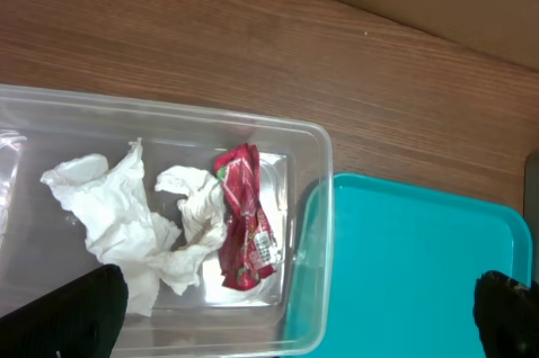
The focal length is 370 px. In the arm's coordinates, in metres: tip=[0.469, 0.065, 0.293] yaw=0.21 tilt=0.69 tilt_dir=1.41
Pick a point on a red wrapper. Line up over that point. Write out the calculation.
Red wrapper: pixel (247, 250)
Spot straight below the gripper: (222, 238)
Gap right in the image ≈ 0.024 m
Gap up in the image ≈ -0.011 m
Image right, in the arm's axes = (cos(yaw), sin(yaw)) = (cos(0.21), sin(0.21)) = (0.978, 0.208)
Image up, in the arm's axes = (-sin(yaw), cos(yaw)) = (-0.208, 0.978)
Move = gap right × image right + gap up × image up = 0.024 × (0.978, 0.208) + (-0.011) × (-0.208, 0.978) = (0.026, -0.006) m
Goal = tip + move = (0.469, 0.065) + (0.026, -0.006) = (0.495, 0.059) m
Length of the move = √(0.026² + (-0.006)²) = 0.027 m
Lined up already (within 0.02 m)? 0.027 ≥ 0.02, so no
